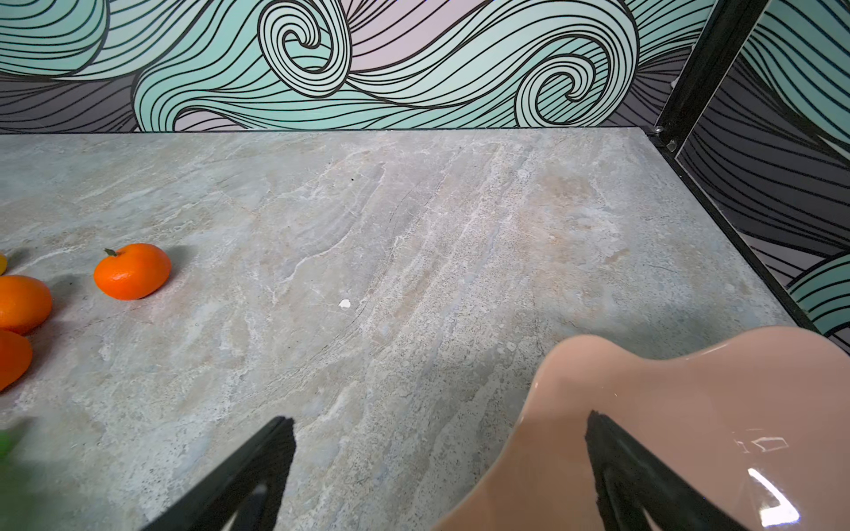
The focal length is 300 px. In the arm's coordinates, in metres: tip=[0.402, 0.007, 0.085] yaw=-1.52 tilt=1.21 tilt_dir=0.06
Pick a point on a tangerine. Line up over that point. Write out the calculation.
Tangerine: at (133, 271)
Going straight down, the gripper lands at: (434, 481)
Offset right in the image ≈ -0.220 m
Offset up in the image ≈ 0.112 m
Image right, in the arm's axes = (cos(yaw), sin(yaw)) = (cos(-1.52), sin(-1.52)) = (0.051, -0.999)
Image up, in the arm's axes = (-sin(yaw), cos(yaw)) = (0.999, 0.051)
Move = offset right × image right + offset up × image up = -0.220 × (0.051, -0.999) + 0.112 × (0.999, 0.051) = (0.101, 0.225) m
New position = tip + move = (0.402, 0.007) + (0.101, 0.225) = (0.503, 0.232) m
Length of the move = √(0.101² + 0.225²) = 0.247 m
Lined up to begin with (within 0.02 m)? 0.247 ≥ 0.02, so no
